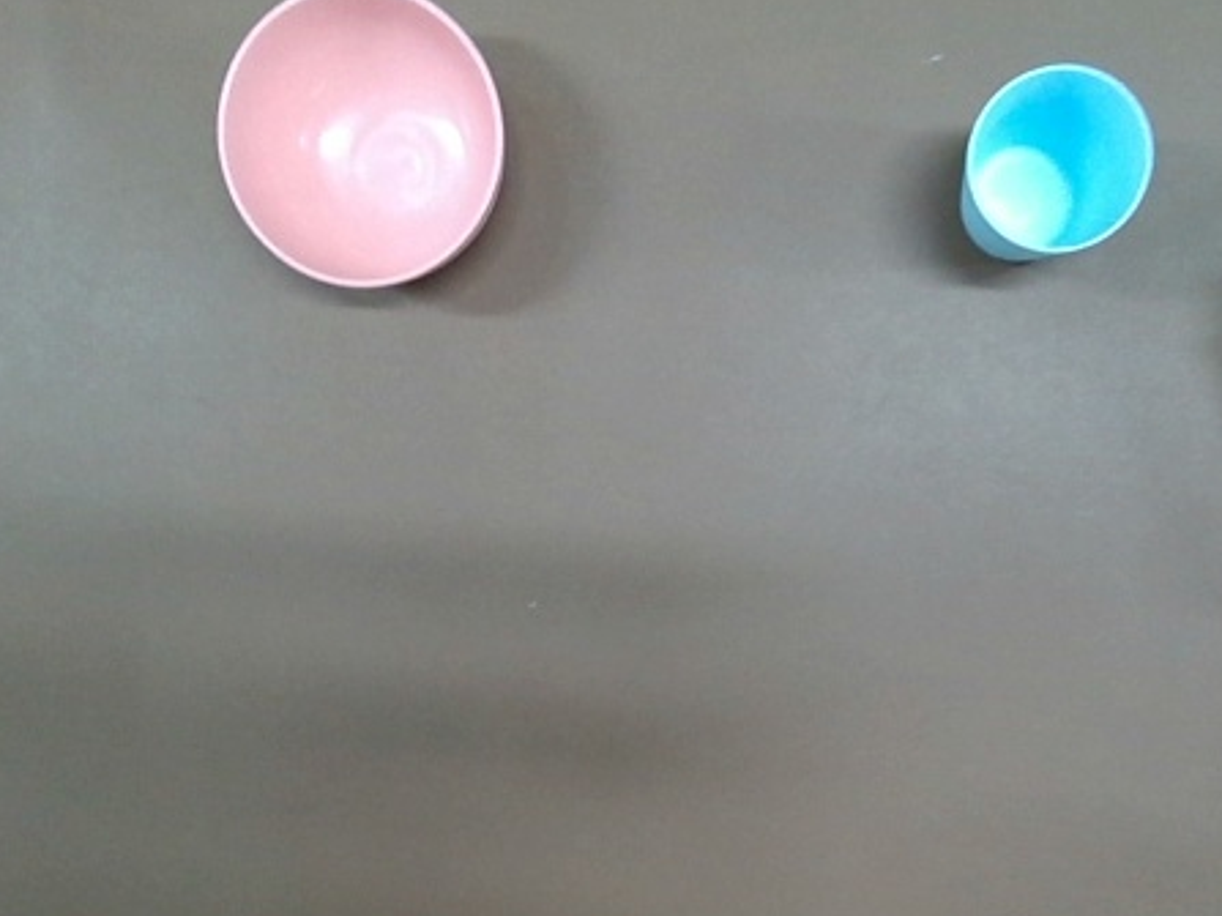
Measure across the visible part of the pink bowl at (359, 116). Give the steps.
Real size ≈ 13.1 cm
Edges: (220, 132), (501, 132)
Size in pixels = 501 - 220 = 281 px
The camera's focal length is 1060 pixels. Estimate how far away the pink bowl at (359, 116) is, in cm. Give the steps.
Depth = focal length · real size / size in pixels = 1060 · 13.1 / 281 = 49.4 cm
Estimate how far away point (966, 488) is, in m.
0.541
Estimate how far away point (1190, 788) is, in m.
0.557
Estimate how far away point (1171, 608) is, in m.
0.544
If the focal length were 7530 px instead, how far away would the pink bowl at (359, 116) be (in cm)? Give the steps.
Depth = focal length · real size / size in pixels = 7530 · 13.1 / 281 = 351.0 cm
